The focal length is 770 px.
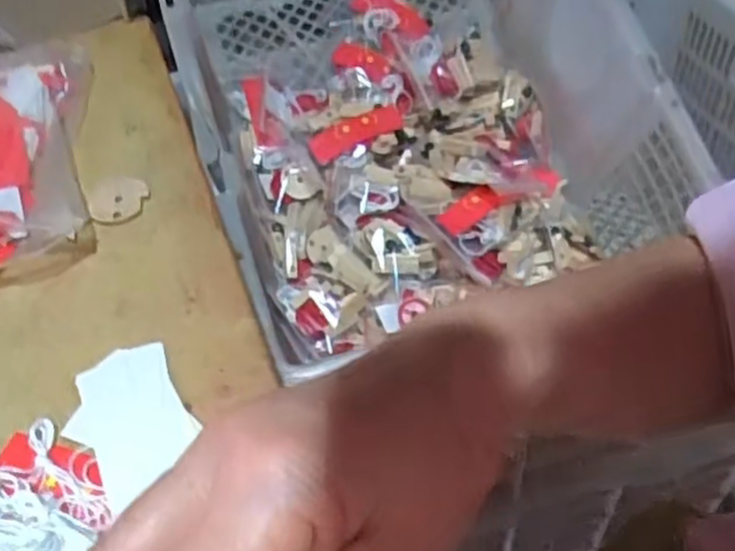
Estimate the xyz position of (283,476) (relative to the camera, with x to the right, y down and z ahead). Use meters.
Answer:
(-0.020, 0.047, 0.179)

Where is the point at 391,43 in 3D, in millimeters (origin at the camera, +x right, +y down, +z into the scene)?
(23, -219, 723)

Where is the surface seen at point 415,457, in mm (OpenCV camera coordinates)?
(12, 46, 194)

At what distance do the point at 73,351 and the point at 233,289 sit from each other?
0.307 feet

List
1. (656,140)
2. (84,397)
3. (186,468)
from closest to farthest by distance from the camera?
1. (186,468)
2. (84,397)
3. (656,140)

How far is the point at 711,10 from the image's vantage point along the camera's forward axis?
0.783 metres

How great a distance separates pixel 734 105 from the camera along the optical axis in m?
0.817

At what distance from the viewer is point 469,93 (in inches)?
27.97

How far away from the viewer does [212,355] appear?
0.407 meters

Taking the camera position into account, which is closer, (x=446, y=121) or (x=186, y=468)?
(x=186, y=468)

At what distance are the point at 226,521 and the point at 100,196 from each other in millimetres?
358

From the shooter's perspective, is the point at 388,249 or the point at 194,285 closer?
the point at 194,285

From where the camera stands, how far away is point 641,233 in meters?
0.663

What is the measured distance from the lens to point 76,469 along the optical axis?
1.216ft

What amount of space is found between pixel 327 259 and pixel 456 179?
13.2 centimetres

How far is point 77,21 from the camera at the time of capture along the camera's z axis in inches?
27.98

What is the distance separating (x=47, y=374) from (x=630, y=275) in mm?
304

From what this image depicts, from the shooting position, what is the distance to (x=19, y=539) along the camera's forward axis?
0.325 m

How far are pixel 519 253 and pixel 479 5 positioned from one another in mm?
280

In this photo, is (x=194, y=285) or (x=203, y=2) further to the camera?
(x=203, y=2)

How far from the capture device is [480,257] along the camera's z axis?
0.634 meters

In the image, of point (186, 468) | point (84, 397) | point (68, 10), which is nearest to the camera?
point (186, 468)

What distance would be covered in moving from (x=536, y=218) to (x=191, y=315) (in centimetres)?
35.6
